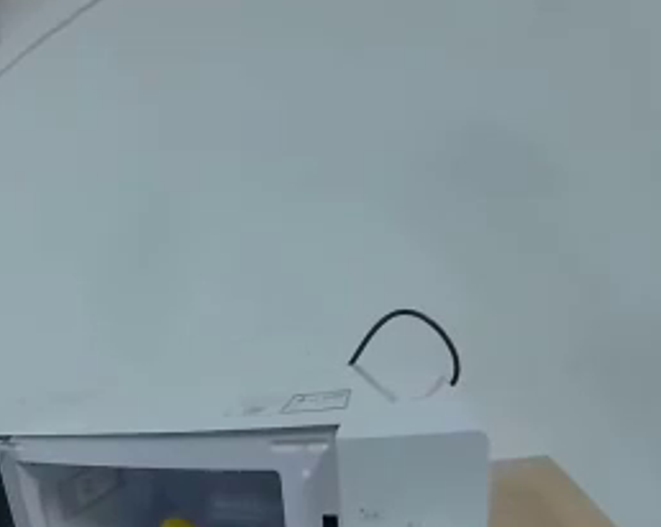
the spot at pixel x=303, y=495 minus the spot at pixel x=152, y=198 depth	-24.3 in
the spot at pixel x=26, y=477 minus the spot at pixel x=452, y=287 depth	-20.1 in
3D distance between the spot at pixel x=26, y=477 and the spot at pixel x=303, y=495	10.8 in
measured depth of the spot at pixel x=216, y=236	31.9 in
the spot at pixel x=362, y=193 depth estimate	31.2 in
